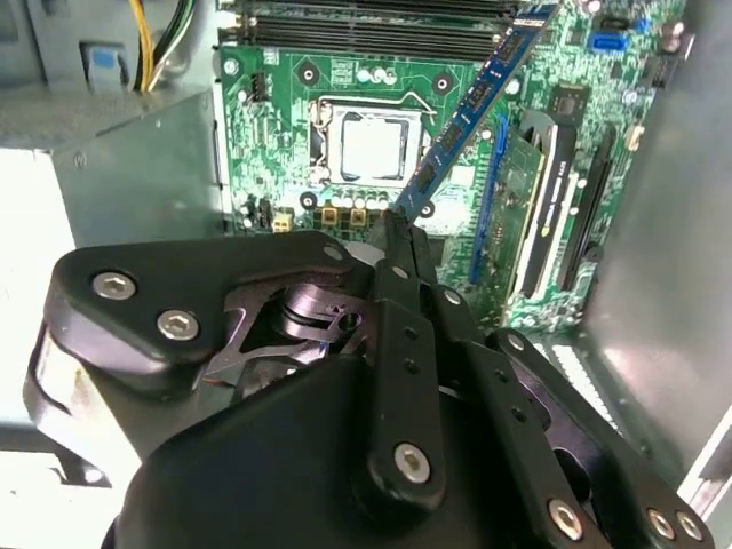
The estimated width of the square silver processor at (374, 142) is 5.4 centimeters.
